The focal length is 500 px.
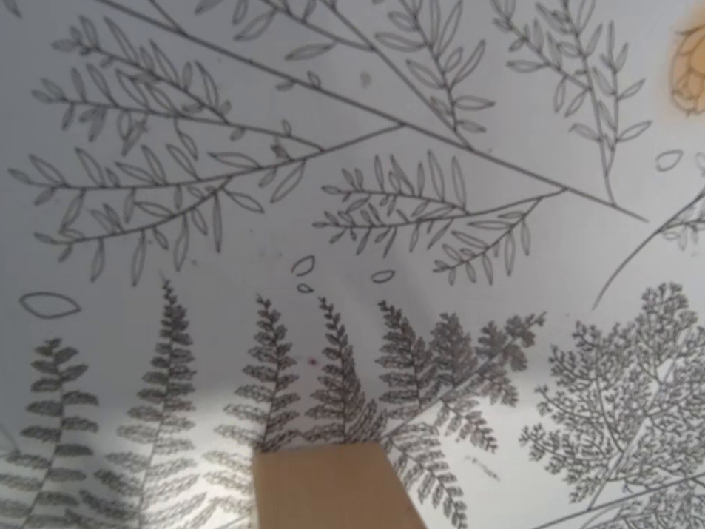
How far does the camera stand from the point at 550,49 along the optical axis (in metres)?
0.104

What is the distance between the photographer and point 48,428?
0.092 meters

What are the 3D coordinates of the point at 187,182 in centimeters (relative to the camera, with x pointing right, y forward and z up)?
(-3.0, 9.1, 1.4)

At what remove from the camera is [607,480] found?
134mm

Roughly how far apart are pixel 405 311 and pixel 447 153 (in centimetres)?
3.2

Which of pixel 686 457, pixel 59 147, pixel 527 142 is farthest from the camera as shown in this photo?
pixel 686 457

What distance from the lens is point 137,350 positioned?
9.4cm

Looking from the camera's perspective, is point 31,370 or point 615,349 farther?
point 615,349

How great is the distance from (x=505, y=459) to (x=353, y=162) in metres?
0.079

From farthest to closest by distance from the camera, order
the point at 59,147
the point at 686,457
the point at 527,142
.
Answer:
1. the point at 686,457
2. the point at 527,142
3. the point at 59,147

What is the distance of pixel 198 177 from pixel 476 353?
7.0 cm

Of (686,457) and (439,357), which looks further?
(686,457)

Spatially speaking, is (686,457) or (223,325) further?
(686,457)

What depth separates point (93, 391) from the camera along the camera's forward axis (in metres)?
0.093

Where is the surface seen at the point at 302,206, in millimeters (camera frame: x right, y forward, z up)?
(-10, 97, 10)

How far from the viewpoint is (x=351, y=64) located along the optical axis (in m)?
0.094

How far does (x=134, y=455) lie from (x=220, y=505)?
2.1cm

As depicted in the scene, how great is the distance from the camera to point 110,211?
8.8 centimetres

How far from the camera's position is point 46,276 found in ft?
0.286

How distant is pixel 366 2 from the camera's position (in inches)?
3.66

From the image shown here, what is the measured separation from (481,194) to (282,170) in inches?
1.67

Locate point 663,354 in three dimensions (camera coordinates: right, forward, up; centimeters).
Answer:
(8.0, 13.0, -2.2)

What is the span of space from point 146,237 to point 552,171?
3.32 inches
